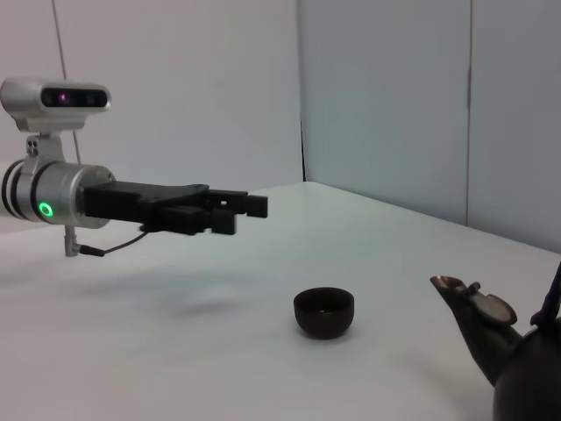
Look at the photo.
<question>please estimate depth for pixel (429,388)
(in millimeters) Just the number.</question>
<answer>364</answer>
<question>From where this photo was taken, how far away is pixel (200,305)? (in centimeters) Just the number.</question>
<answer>50.8</answer>
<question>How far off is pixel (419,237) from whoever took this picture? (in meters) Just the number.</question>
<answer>0.671</answer>
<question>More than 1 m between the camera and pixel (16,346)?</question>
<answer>no</answer>
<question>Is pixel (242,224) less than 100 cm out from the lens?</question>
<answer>yes</answer>
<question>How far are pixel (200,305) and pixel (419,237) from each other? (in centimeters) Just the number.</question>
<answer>30.4</answer>
